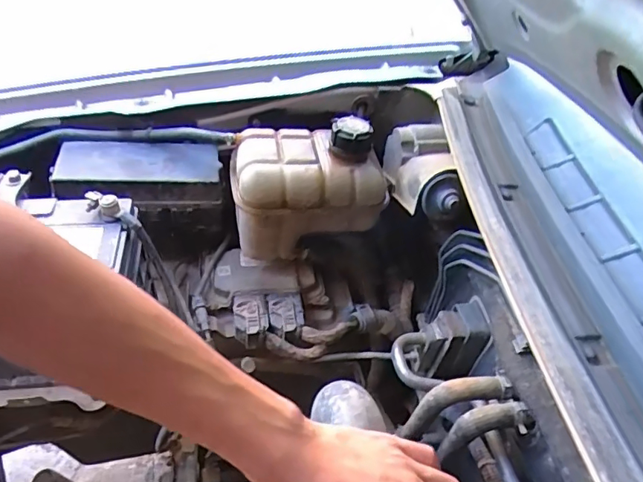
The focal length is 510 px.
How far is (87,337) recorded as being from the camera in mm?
281

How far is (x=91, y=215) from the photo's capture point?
55.8 centimetres

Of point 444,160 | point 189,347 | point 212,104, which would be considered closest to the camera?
point 189,347

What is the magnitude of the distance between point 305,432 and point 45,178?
482 mm

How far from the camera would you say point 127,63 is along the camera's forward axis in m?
0.654

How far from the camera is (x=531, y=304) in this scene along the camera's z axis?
39.9 cm

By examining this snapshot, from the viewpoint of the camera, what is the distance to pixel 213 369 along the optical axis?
1.073 ft

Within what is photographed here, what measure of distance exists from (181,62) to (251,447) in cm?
52.3

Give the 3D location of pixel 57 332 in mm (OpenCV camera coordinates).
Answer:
(-146, 50, 277)

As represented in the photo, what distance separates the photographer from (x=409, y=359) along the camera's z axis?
68.4 cm

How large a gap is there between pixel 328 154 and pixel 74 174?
317mm

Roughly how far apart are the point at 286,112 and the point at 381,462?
512mm

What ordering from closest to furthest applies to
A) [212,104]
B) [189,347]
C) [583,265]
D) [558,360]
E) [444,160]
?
[189,347], [558,360], [583,265], [444,160], [212,104]

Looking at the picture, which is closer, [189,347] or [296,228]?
[189,347]

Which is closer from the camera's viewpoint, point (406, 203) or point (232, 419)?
point (232, 419)

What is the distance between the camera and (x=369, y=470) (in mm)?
353

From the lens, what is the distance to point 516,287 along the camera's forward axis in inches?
16.60

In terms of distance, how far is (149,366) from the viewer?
0.298m

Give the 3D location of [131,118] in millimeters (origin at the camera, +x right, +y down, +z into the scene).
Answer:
(-255, -165, 682)

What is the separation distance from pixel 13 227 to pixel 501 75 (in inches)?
26.21

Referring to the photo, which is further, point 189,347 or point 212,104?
point 212,104

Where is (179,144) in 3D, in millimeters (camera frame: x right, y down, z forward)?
(-193, -131, 693)

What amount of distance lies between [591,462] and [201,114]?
602 millimetres
